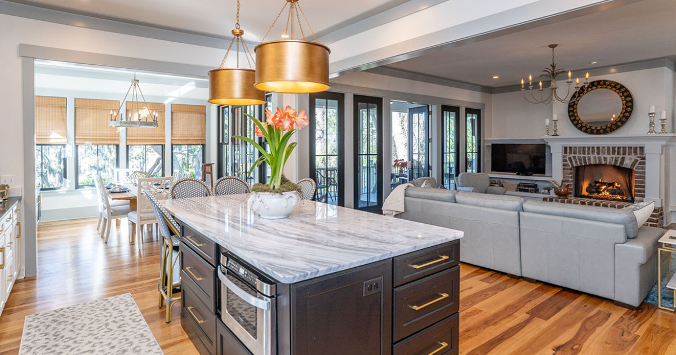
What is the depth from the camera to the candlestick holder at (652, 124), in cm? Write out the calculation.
Edge pixels: (652, 112), (652, 133)
Real size across the view ≈ 35.1 cm
Size in pixels = 133 - 112 = 21 px
Focal length ≈ 370 px
Distance = focal length · real size / size in pixels = 370 · 35.1 / 21 = 618.4 cm
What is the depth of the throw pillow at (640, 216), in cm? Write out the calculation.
Edge pixels: (622, 208), (654, 203)
Real size across the view ≈ 29.2 cm
Size in pixels = √((654 - 622)² + (208 - 203)²) = 32 px
Distance = focal length · real size / size in pixels = 370 · 29.2 / 32 = 337.6 cm
